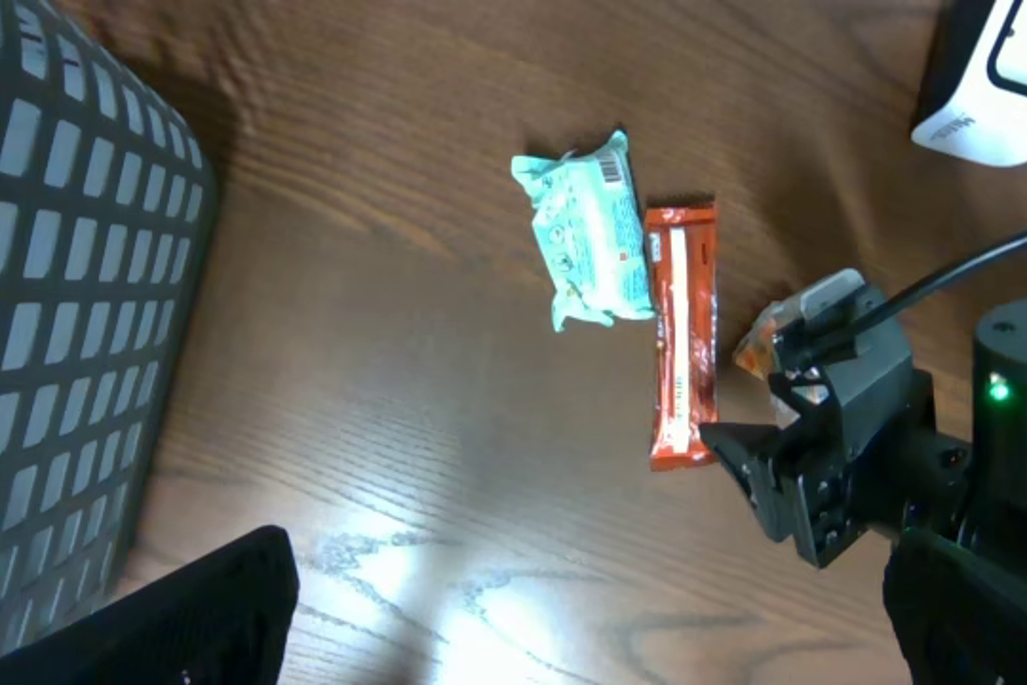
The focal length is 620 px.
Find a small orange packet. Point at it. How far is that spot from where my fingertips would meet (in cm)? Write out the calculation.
Where the fingertips would meet: pixel (581, 561), depth ≈ 9.5 cm
Small orange packet: pixel (683, 227), depth ≈ 41.2 cm
Forward = object depth − fingertip depth = 41.2 − 9.5 = 31.7 cm
Right of the fingertips ≈ 6.5 cm
Down from the fingertips ≈ -11.0 cm
Distance = √(forward² + right² + down²) = √(31.7² + 6.5² + (-11.0)²) = 34.2 cm
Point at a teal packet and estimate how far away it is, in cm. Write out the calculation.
Pixel: (577, 187)
Opposite edges: (539, 243), (640, 223)
Apparent size = √((640 − 539)² + (243 − 223)²) = 103 px
True size ≈ 6.7 cm
Distance = focal length × true size / apparent size = 620 × 6.7 / 103 = 40.3 cm
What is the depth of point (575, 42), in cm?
41.9
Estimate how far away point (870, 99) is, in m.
0.44
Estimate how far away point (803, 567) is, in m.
0.46
